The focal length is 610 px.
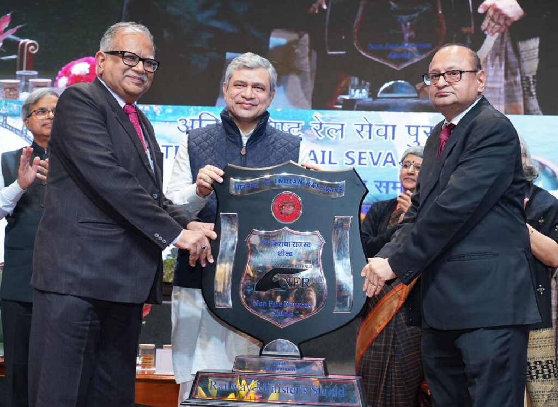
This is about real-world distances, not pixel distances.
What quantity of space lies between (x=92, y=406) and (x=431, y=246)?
4.50 feet

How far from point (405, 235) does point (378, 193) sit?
75.5 inches

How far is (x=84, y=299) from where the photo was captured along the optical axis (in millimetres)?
2105

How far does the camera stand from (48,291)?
82.6 inches

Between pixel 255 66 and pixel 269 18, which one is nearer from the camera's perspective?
pixel 255 66

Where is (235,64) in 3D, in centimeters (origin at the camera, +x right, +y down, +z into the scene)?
(-18, -58, 253)

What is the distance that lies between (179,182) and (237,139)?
307 mm

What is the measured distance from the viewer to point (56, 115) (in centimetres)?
223

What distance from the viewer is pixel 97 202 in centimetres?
214

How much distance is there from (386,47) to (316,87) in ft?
1.89

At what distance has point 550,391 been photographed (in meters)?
2.99

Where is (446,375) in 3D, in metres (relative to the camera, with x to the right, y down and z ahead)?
(0.62, 0.64, 2.27)

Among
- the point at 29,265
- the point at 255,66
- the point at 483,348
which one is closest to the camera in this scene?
the point at 483,348

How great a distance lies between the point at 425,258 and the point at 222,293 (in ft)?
2.42

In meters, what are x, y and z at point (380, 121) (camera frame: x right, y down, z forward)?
(0.73, -0.58, 4.38)

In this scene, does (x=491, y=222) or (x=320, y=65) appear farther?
(x=320, y=65)

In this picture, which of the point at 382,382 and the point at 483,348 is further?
the point at 382,382

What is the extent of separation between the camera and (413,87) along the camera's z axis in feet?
14.3

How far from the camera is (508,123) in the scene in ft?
7.32

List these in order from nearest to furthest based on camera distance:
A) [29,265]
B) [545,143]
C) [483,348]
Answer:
[483,348]
[29,265]
[545,143]

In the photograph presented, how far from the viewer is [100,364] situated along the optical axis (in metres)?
2.26

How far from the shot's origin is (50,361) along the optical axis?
2.08 m

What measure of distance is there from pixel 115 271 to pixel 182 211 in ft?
1.29
